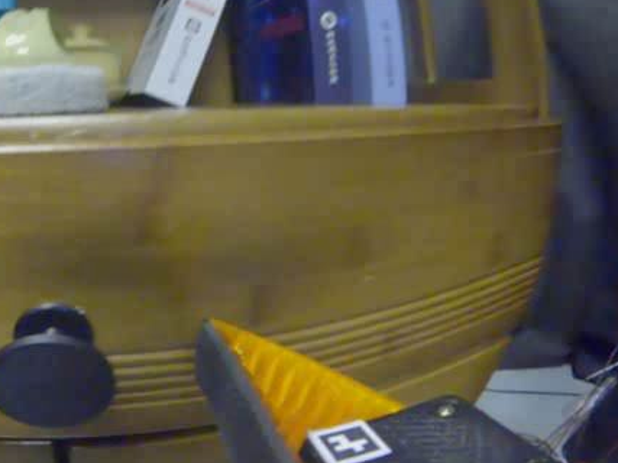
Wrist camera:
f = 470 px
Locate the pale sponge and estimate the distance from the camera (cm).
(25, 88), 15.6 centimetres
